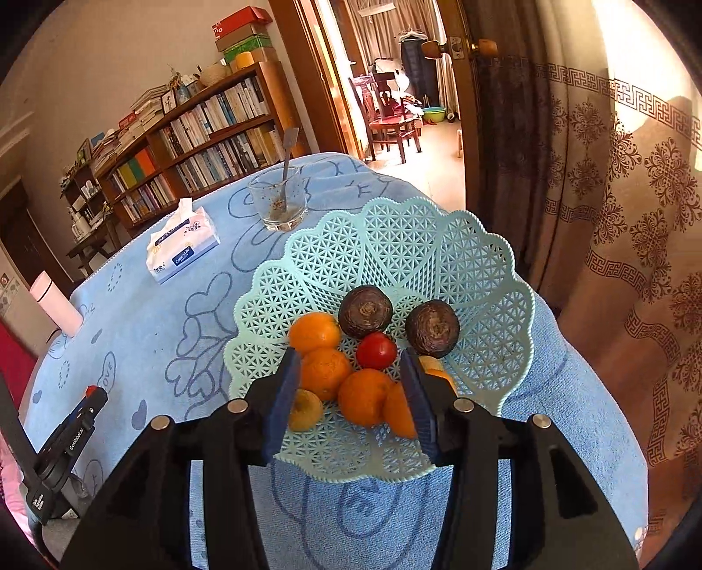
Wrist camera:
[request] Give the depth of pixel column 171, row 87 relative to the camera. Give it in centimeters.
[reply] Approximately 88.3 centimeters.
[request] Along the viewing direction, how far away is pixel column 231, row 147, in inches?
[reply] Approximately 45.8 inches.
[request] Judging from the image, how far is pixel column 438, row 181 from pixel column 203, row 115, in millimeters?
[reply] Approximately 1765 millimeters.
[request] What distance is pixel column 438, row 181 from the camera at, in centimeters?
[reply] Approximately 199.1 centimeters.
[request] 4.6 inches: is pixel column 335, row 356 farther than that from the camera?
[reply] Yes.
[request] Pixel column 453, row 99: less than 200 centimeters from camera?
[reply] No.
